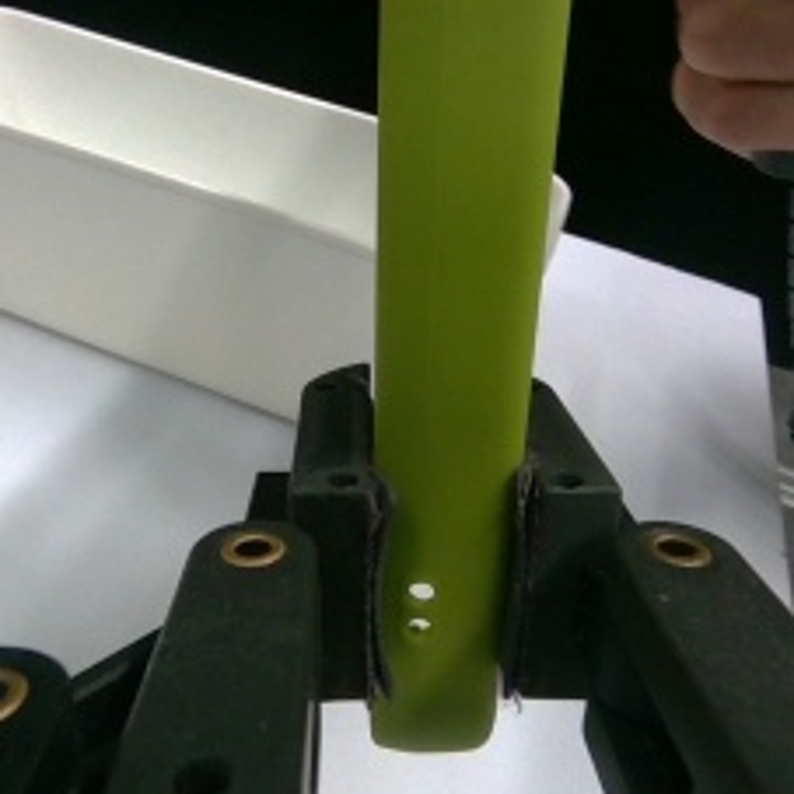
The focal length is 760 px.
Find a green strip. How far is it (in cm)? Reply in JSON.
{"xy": [470, 36], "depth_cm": 6.6}
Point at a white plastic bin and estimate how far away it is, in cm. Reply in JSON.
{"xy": [131, 194], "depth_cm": 25.8}
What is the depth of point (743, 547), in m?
0.30
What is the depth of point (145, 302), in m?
0.29
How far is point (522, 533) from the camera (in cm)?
8.0
